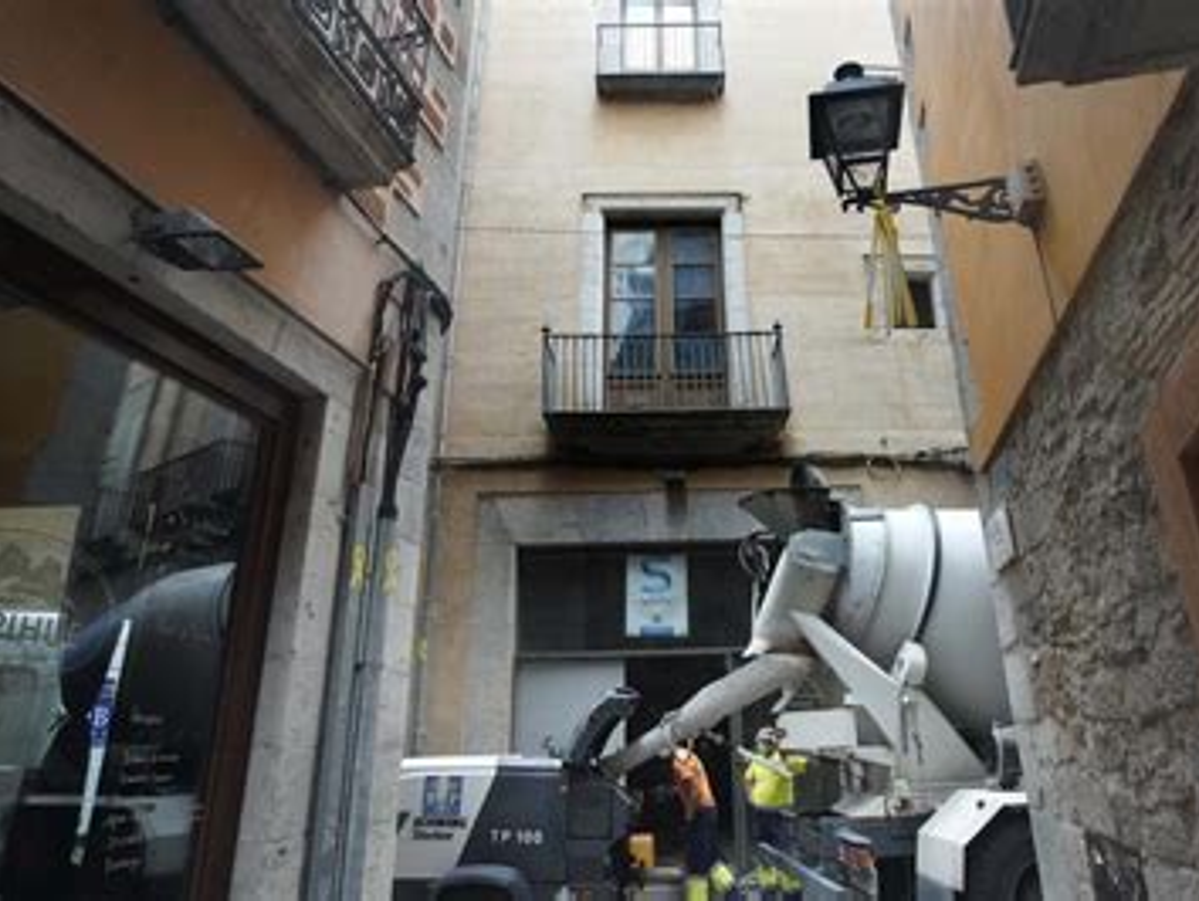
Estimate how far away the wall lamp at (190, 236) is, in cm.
223.6
